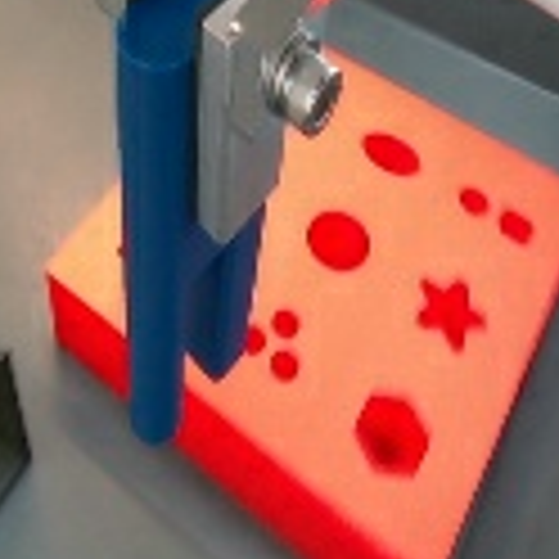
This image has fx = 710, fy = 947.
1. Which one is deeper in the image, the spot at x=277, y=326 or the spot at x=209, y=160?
spot at x=277, y=326
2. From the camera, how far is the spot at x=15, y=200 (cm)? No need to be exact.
46
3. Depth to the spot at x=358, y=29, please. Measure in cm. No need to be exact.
60
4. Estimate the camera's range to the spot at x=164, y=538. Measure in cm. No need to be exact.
36
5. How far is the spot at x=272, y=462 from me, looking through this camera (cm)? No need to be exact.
34
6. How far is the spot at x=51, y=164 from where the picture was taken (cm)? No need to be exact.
48
